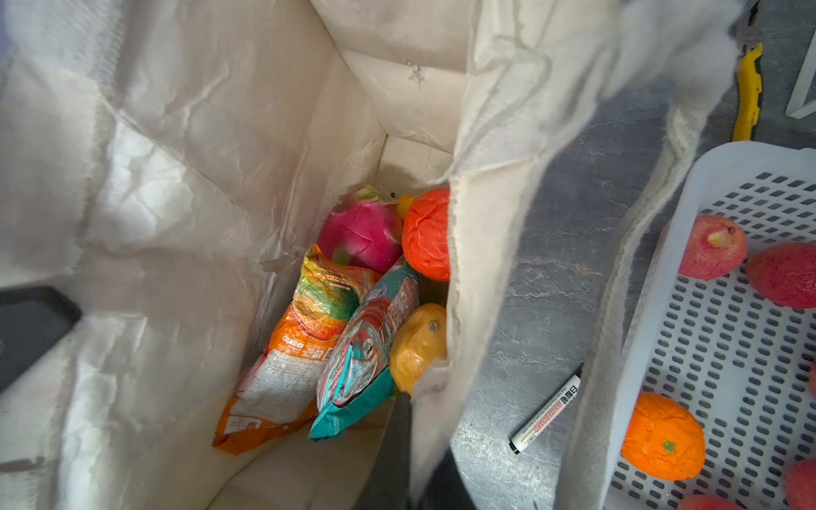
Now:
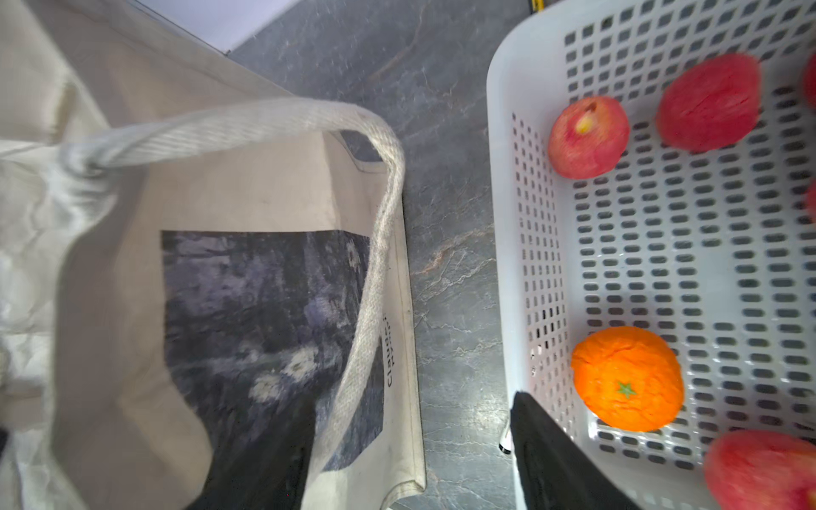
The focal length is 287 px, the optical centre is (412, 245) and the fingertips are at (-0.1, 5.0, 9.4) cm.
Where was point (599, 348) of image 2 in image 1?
[657, 409]
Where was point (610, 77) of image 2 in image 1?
[747, 214]
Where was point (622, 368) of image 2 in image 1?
[673, 431]
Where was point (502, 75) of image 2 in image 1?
[710, 173]
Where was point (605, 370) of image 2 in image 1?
[659, 427]
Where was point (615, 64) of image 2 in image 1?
[761, 208]
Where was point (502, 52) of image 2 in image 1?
[717, 155]
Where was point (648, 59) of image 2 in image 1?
[782, 219]
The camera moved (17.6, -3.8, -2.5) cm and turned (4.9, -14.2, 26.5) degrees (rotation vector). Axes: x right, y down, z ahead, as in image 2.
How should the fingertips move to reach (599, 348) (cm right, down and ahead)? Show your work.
Match in image 1: (657, 409)
Lens distortion: small
Corrected for the turn = (657, 409) rotated by (-4.9, 14.2, -26.5) degrees = (919, 306)
Parallax in x = 919 - 599 = 320 px
Pixels from centre = 919 - 412 = 507 px
Depth = (focal length × move right - pixels from centre × move ahead) / parallax = (287 × 17.6 - 507 × (-2.5)) / 320 = (5051.2 - (-1267.5)) / 320 = 6318.7 / 320 = 19.7 cm
Right of the camera ≈ 12.8 cm
Down from the camera ≈ 6.7 cm
Offset = (right, down, depth) - fingertips = (12.8, 6.7, 19.7) - (-0.1, 5.0, 9.4) = (12.9, 1.7, 10.3) cm
Between the fingers? no
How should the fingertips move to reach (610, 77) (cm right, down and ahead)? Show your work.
Match in image 1: (747, 214)
Lens distortion: small
Corrected for the turn = (747, 214) rotated by (-4.9, 14.2, -26.5) degrees = (893, 9)
Parallax in x = 893 - 610 = 283 px
Pixels from centre = 893 - 412 = 481 px
Depth = (focal length × move right - pixels from centre × move ahead) / parallax = (287 × 17.6 - 481 × (-2.5)) / 283 = (5051.2 - (-1202.5)) / 283 = 6253.7 / 283 = 22.1 cm
Right of the camera ≈ 15.3 cm
Down from the camera ≈ -12.2 cm
Offset = (right, down, depth) - fingertips = (15.3, -12.2, 22.1) - (-0.1, 5.0, 9.4) = (15.4, -17.2, 12.7) cm
Between the fingers? no
